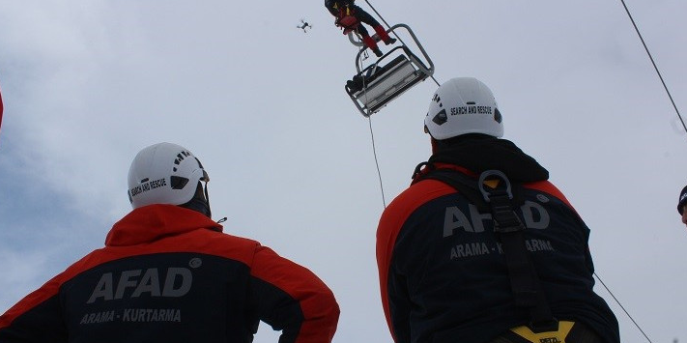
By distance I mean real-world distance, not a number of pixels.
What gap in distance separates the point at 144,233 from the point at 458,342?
1.50 m

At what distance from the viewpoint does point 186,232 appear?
3716 mm

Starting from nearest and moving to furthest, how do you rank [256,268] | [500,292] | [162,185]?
[500,292] < [256,268] < [162,185]

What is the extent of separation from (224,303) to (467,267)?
1.01 meters

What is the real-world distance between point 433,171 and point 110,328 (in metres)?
1.44

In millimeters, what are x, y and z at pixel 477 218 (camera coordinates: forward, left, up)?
(3211, -507, -179)

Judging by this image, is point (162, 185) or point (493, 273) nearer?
point (493, 273)

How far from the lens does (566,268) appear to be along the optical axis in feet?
10.3

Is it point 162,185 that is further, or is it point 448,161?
point 162,185

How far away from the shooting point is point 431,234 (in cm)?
321

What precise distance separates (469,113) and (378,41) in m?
5.10

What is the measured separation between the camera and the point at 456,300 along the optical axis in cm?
303

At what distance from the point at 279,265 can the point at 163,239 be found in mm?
536

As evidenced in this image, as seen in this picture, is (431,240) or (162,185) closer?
(431,240)

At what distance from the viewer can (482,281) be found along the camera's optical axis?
3023mm

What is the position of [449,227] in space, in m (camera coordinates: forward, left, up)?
(3.19, -0.40, -0.21)

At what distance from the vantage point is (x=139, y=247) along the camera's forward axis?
3634 mm

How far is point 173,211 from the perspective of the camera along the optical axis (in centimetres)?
381

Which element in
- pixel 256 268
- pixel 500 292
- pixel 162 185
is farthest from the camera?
pixel 162 185

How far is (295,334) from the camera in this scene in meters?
3.41

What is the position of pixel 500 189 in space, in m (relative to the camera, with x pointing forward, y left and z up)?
(3.30, -0.61, -0.07)

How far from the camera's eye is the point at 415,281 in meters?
3.21

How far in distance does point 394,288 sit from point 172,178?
1.42 meters
